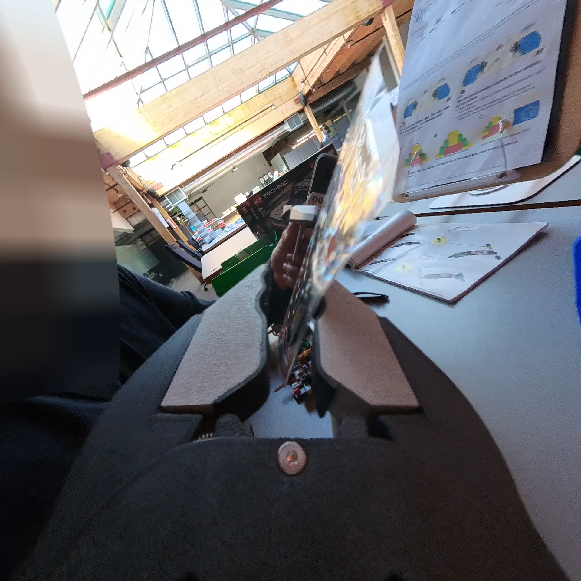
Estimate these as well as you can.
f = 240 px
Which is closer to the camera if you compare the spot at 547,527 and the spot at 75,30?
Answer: spot at 547,527
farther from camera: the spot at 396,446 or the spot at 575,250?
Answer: spot at 575,250
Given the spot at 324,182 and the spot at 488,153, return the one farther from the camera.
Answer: spot at 488,153
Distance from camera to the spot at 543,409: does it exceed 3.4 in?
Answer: Yes.
